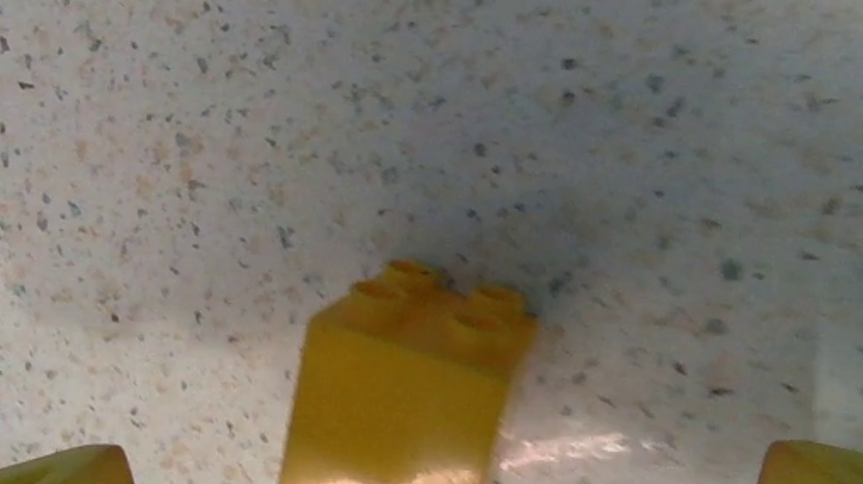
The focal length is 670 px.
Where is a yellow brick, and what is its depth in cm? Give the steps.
Position in the image: (403, 457)
Edges: (297, 390), (493, 450)
Span in the image = √((493 − 297)² + (450 − 390)²) = 205 px
Actual span ≈ 3.1 cm
Depth = focal length × actual span ÷ span in the image = 670 × 3.1 ÷ 205 = 10.1 cm
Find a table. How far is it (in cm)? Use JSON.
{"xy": [398, 22], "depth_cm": 11.9}
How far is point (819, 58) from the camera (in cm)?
10.2
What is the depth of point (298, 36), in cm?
12.5
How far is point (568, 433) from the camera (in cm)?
12.3
